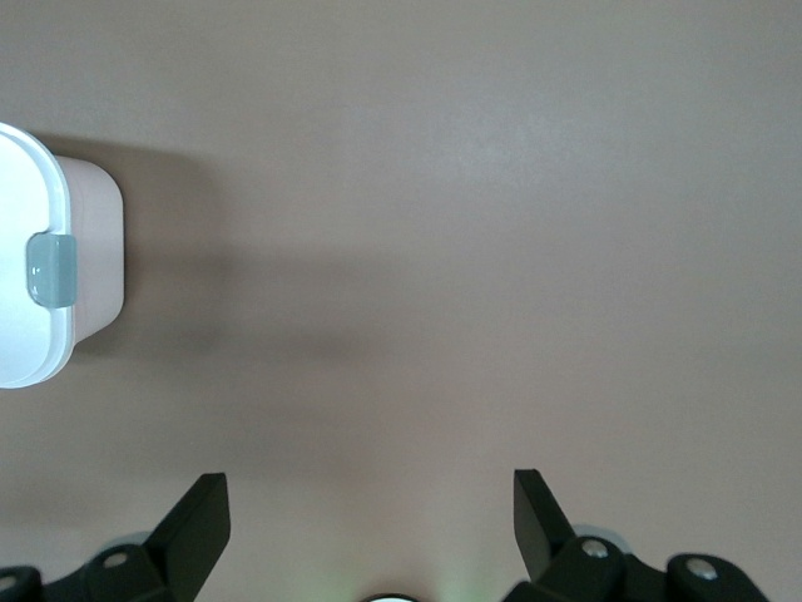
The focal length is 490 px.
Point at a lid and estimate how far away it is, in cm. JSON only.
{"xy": [38, 245], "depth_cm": 41.4}
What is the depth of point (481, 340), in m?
0.59
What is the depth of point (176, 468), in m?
0.64
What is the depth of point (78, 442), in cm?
63.5
